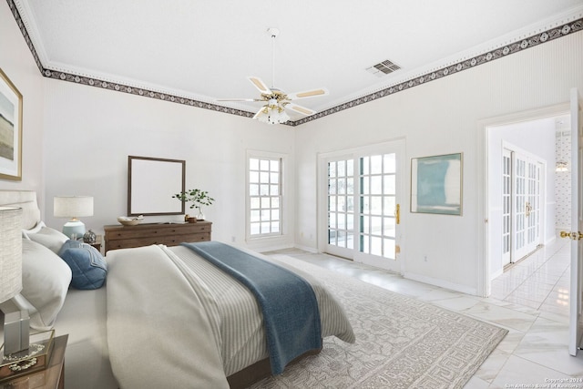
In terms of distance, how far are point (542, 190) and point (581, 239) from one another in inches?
217

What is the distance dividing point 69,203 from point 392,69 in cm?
449

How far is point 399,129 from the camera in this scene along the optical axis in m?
4.17

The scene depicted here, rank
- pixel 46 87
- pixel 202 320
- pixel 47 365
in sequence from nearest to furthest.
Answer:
pixel 47 365
pixel 202 320
pixel 46 87

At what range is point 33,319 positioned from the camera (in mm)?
1250

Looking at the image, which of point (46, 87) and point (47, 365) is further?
point (46, 87)

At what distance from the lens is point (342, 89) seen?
15.1 feet

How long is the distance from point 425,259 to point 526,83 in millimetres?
2388

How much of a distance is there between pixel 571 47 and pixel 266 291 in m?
3.69

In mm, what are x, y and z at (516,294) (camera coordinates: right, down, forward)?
(2772, 1237, 3350)

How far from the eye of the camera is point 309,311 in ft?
6.09

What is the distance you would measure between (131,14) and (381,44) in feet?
8.79

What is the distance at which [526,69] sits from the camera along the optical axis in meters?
2.95

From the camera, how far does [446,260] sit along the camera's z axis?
360cm

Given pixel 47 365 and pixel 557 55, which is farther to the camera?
pixel 557 55

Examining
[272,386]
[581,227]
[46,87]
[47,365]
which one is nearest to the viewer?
[47,365]

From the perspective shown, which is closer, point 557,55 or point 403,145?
point 557,55

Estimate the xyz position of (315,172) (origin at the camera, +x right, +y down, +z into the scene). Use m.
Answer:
(0.51, -0.46, 5.73)

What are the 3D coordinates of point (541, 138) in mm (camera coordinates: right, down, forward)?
(5605, -1246, 6082)

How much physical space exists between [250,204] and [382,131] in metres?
2.86

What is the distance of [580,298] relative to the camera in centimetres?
219

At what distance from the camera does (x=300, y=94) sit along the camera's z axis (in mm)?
2670

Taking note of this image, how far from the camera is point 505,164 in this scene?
4527 millimetres
